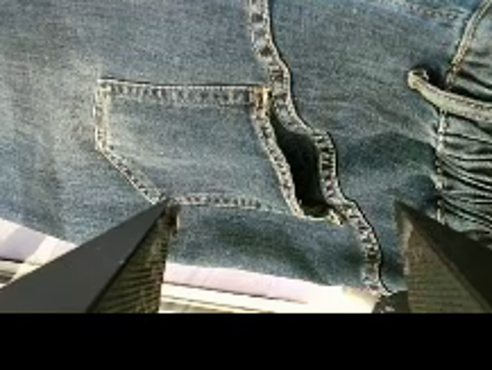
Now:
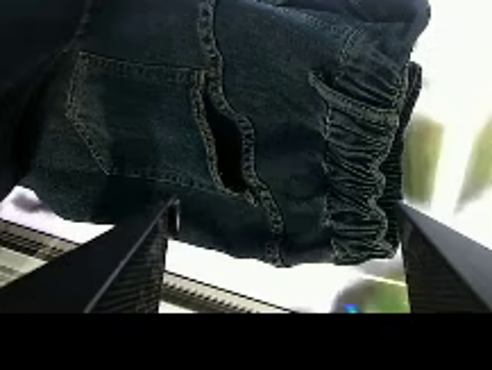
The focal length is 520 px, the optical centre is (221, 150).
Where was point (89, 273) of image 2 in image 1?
on the gripper
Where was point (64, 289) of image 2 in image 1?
on the gripper
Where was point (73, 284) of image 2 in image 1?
on the gripper
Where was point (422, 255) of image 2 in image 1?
on the gripper
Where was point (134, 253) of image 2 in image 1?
on the gripper
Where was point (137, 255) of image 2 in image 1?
on the gripper
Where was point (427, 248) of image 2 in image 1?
on the gripper
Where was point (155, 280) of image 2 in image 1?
on the gripper
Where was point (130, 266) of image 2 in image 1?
on the gripper
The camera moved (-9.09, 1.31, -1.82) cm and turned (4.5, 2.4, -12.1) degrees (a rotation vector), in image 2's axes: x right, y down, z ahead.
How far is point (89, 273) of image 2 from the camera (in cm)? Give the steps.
Same point in image 1: it moves with the camera, so can't triangulate
Estimated depth ≈ 11.6 cm
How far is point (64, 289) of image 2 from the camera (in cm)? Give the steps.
Same point in image 1: it moves with the camera, so can't triangulate
Estimated depth ≈ 10.8 cm
